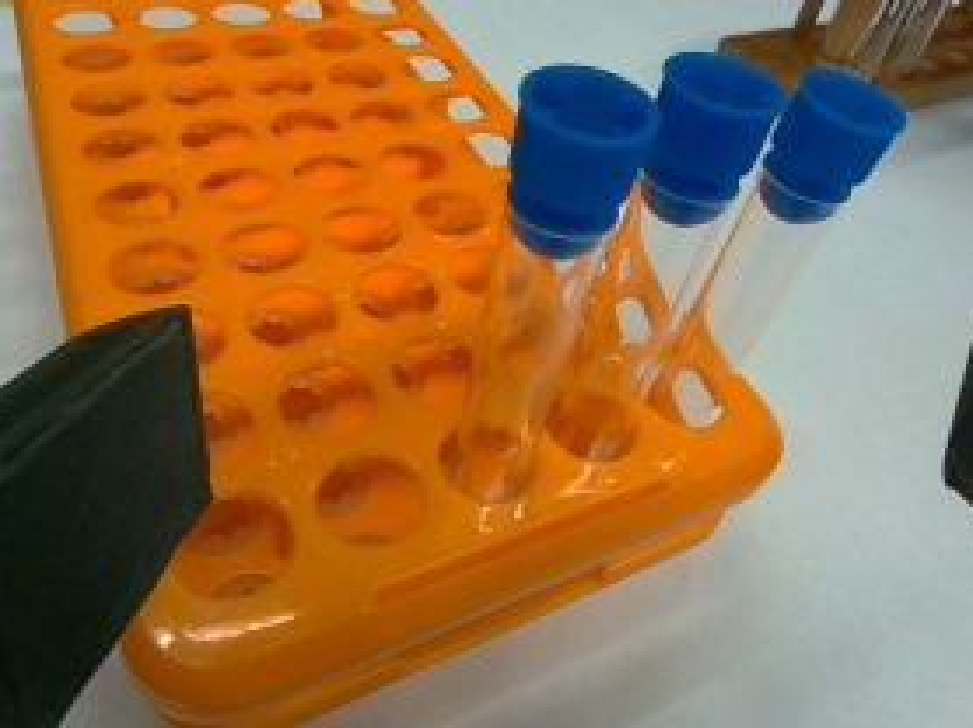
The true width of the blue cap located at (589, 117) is 0.6 inches.
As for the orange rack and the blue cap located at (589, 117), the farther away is the orange rack.
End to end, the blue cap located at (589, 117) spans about 0.9 inches.
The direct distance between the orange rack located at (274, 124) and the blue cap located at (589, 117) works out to 5.5 inches.
